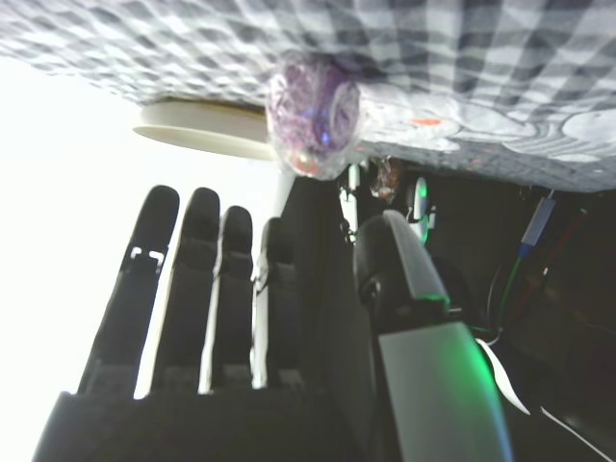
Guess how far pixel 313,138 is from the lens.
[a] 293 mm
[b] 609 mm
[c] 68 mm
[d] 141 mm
d
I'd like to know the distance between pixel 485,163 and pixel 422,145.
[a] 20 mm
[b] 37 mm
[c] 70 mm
c
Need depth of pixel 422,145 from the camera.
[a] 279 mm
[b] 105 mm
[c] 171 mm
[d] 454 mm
a
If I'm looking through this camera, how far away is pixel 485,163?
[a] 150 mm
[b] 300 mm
b
